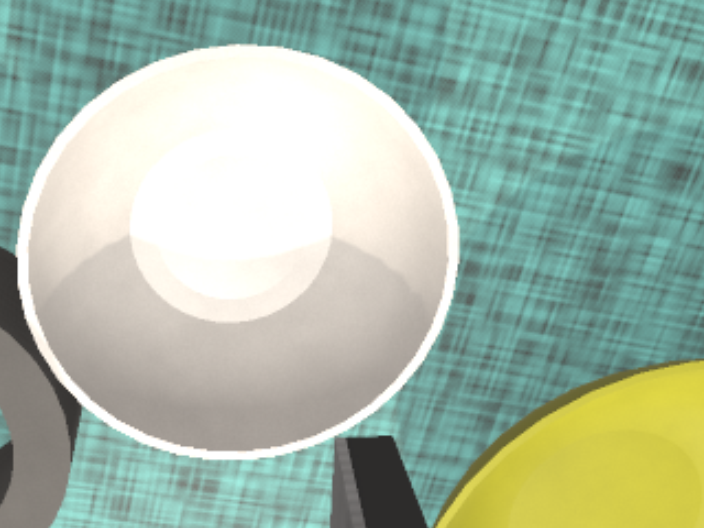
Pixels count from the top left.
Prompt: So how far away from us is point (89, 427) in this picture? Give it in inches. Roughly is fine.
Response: 11 in

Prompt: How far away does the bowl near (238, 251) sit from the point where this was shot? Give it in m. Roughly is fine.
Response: 0.26 m

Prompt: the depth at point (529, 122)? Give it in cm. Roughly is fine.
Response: 27 cm

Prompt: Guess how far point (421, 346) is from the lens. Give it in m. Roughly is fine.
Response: 0.24 m

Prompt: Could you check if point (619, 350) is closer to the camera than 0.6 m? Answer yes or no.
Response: yes

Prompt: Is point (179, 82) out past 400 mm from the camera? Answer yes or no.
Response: no

